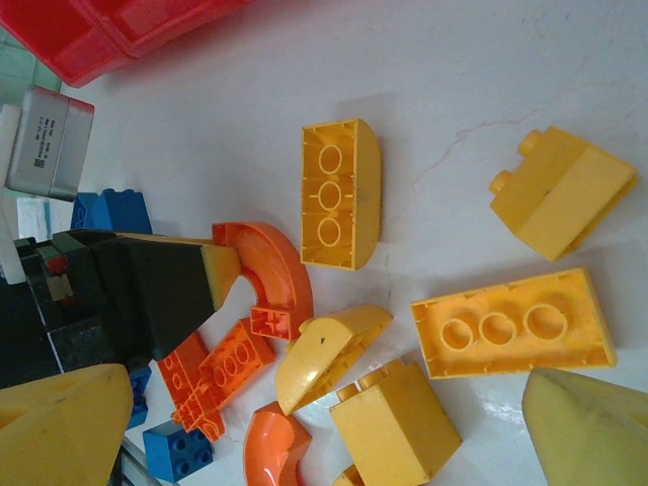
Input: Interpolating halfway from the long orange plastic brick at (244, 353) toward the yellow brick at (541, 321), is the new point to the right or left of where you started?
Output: Right
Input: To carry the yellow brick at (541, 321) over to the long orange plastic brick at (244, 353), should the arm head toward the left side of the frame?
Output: Yes
